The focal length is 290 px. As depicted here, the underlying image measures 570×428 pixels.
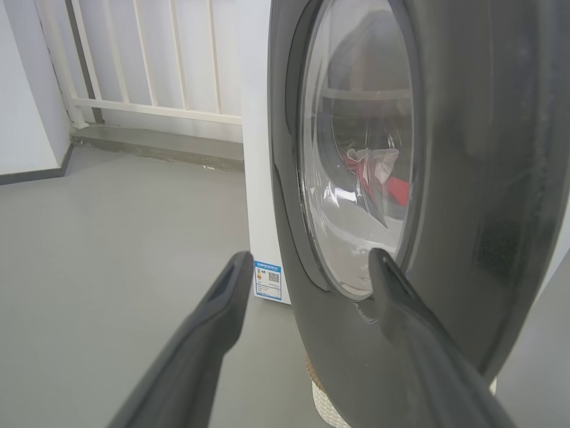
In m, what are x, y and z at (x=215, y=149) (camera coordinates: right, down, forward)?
(-0.313, -0.293, 1.386)

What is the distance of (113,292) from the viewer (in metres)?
0.732

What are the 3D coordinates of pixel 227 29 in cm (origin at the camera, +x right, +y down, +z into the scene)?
(-22.1, -71.4, 117.1)

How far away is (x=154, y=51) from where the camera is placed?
4.294 ft

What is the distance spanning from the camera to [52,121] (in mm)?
1264

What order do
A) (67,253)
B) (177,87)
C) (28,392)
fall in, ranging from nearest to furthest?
(28,392)
(67,253)
(177,87)

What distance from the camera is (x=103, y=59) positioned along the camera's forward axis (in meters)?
1.402

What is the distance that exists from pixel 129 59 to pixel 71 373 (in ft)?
4.267

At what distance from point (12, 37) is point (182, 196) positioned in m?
0.734

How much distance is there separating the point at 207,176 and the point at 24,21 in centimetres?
82.0

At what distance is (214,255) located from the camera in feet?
2.854

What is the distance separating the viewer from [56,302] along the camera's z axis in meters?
0.696

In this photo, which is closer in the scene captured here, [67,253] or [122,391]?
[122,391]

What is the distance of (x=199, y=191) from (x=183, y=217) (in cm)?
19.2

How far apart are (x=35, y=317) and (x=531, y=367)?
1125 mm

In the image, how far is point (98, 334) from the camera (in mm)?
632

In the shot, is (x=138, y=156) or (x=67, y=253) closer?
(x=67, y=253)

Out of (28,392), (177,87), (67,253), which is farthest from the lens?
(177,87)

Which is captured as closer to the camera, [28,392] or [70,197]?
[28,392]

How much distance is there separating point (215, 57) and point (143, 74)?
14.86 inches

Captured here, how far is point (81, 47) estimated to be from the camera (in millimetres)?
1371

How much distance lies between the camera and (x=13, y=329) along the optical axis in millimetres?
631

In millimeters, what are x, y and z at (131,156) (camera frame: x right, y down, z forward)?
(-737, -279, 1501)
